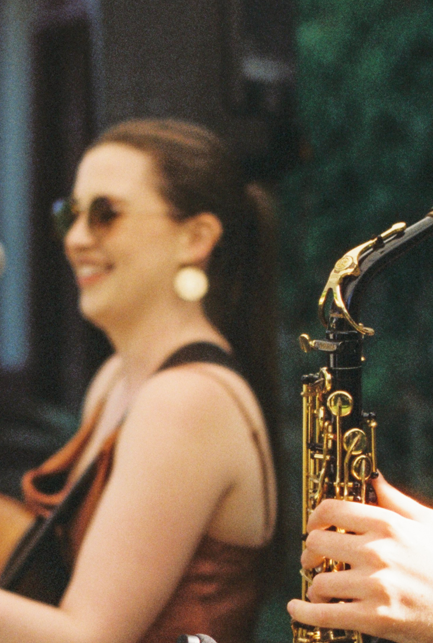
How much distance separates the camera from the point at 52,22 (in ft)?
12.6

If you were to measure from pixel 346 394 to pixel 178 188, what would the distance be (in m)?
0.72

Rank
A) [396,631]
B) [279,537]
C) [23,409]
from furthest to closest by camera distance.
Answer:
[23,409] > [279,537] > [396,631]

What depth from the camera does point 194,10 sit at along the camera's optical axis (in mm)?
2813

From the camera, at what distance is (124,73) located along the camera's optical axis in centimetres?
282

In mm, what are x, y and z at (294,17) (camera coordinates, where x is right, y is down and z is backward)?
(199, -763, -3214)

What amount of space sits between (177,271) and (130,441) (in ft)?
1.30

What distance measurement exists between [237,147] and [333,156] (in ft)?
3.07

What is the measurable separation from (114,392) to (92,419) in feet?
0.28

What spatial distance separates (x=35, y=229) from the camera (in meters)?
3.97

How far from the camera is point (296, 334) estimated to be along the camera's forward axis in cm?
377

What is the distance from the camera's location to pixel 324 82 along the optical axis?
12.1ft

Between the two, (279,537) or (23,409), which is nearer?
(279,537)

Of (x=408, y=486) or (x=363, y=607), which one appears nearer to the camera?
(x=363, y=607)

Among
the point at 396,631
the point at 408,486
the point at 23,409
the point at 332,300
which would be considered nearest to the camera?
the point at 396,631

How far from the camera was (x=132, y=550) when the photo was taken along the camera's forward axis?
206 centimetres

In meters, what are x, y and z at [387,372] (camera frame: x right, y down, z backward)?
(0.50, 0.15, -3.54)

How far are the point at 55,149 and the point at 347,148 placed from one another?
0.92 metres

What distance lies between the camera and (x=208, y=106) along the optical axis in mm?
2807

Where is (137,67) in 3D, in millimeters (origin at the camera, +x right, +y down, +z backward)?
(-176, -560, -2810)

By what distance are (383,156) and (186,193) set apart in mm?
1325

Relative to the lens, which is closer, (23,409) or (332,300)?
(332,300)

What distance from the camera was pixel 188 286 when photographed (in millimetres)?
2381
